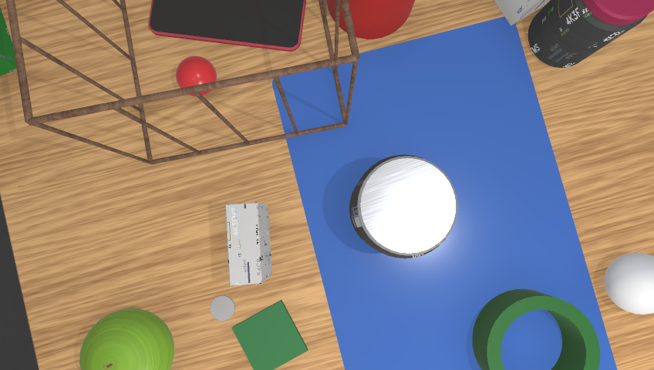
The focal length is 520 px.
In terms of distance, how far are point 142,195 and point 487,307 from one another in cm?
36.0

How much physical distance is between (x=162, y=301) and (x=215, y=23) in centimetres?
28.4

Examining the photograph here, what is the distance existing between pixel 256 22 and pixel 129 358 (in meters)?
0.338

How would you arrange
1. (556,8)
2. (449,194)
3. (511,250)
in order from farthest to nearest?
(511,250) → (556,8) → (449,194)

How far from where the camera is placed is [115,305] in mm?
515

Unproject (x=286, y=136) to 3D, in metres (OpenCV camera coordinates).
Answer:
(-0.041, -0.049, 0.521)

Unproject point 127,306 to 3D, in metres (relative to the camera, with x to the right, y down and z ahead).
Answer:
(-0.198, 0.121, 0.515)

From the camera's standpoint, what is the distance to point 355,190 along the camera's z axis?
435 millimetres

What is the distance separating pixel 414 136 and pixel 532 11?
0.175 m

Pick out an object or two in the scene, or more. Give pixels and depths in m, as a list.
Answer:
- ball [195,72]: 0.491 m
- box [248,243]: 0.441 m
- coin [222,307]: 0.512 m
- jar [403,206]: 0.414 m

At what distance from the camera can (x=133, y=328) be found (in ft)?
1.481

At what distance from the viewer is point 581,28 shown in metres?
0.439

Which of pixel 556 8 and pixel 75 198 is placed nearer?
pixel 556 8

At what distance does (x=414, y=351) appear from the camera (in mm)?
509

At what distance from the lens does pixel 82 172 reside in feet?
1.723

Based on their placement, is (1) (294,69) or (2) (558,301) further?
(2) (558,301)

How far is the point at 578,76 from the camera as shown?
529 millimetres

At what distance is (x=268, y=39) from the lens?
1.722 feet
